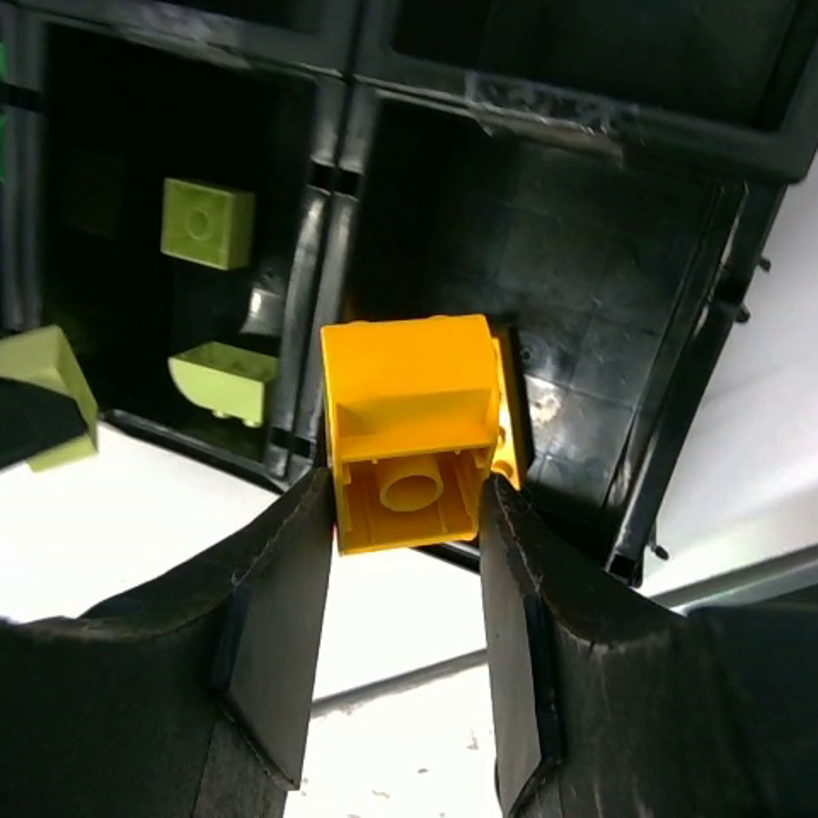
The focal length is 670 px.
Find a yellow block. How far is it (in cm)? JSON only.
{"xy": [411, 384], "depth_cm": 12.0}
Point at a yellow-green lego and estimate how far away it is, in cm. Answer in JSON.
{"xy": [207, 220], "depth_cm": 27.5}
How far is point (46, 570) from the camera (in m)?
0.41
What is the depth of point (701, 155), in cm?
15.8
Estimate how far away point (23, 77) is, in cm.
21.7
